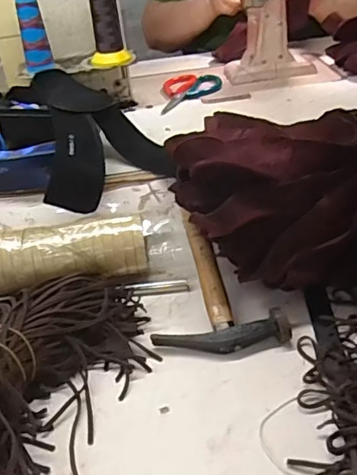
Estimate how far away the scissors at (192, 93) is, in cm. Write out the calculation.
Edges: (161, 111), (222, 84)
Real size parallel to the image plane ≈ 11.5 cm
Size in the image = √((222 - 161)² + (111 - 84)²) = 67 px
Focal length ≈ 520 px
Depth = focal length · real size / size in the image = 520 · 11.5 / 67 = 89.3 cm
